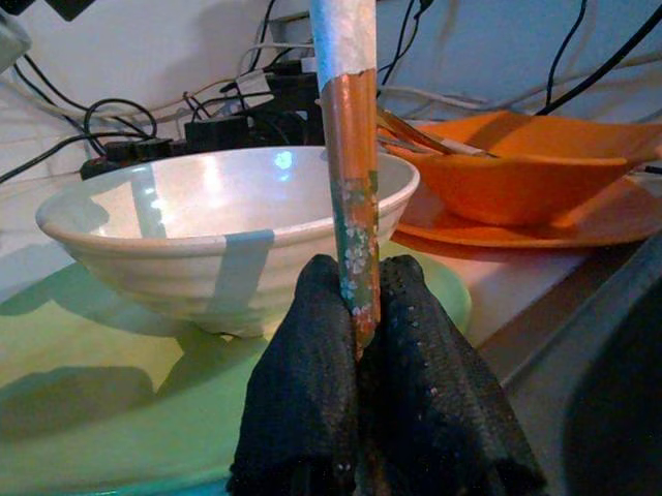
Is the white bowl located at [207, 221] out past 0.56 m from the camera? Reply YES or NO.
NO
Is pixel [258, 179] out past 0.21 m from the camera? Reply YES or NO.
YES
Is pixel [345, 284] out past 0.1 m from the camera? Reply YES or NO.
NO
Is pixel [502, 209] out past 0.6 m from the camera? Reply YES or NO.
NO
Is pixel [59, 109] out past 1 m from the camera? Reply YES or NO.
NO
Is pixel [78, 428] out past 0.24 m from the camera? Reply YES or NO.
NO
